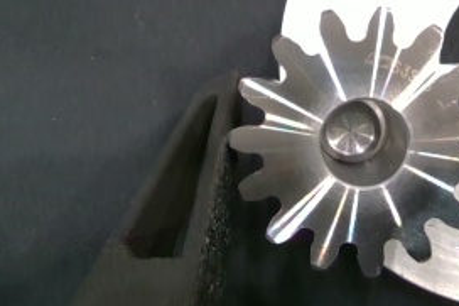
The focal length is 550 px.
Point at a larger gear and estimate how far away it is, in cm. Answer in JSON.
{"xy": [367, 131], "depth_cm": 10.1}
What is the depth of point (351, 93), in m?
0.10
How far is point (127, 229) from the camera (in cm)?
8.0
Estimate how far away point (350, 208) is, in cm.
10.0
